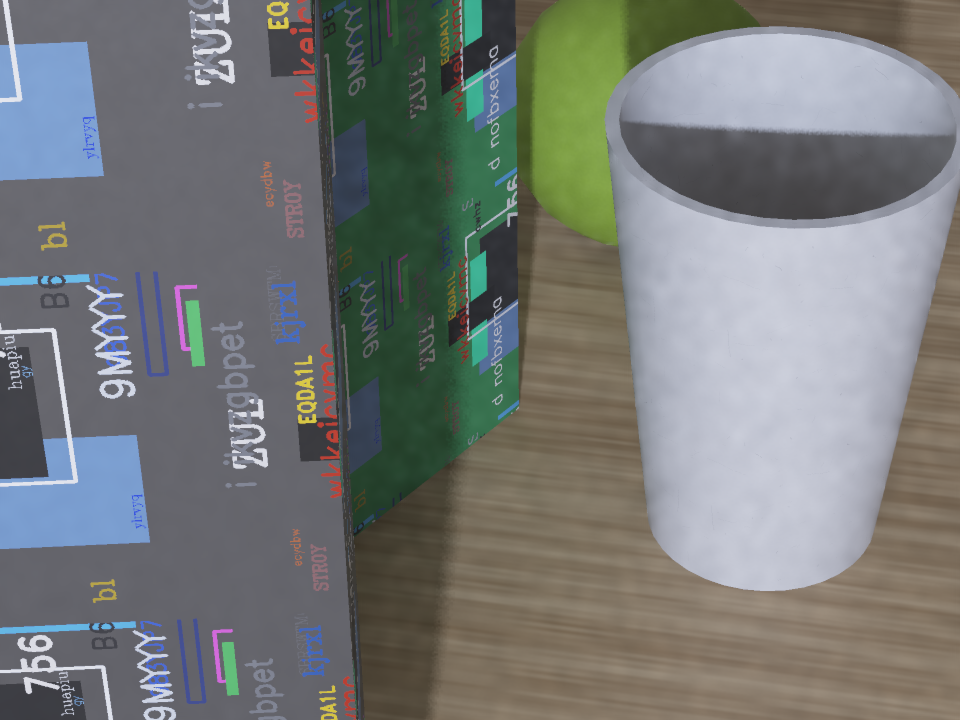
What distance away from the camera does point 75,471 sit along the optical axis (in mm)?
377

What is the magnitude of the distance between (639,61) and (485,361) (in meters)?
0.09

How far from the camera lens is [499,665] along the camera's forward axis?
579 mm

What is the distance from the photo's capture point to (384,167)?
0.56 metres

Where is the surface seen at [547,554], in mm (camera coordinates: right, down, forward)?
(15, 45, 606)

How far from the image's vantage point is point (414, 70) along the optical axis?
556 millimetres

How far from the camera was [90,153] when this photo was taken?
1.127 ft

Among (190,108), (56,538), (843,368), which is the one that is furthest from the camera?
(843,368)

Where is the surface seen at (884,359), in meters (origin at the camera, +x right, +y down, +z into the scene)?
(0.085, 0.000, 0.554)

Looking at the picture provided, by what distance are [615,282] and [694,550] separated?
11.2 centimetres

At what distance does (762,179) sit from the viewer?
595 millimetres

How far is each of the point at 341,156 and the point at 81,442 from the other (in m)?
0.18

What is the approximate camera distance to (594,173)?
66.0 cm

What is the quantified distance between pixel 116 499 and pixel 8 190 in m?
0.06

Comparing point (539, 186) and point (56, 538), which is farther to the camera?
point (539, 186)

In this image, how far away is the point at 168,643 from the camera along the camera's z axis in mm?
399

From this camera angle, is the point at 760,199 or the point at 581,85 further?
the point at 581,85
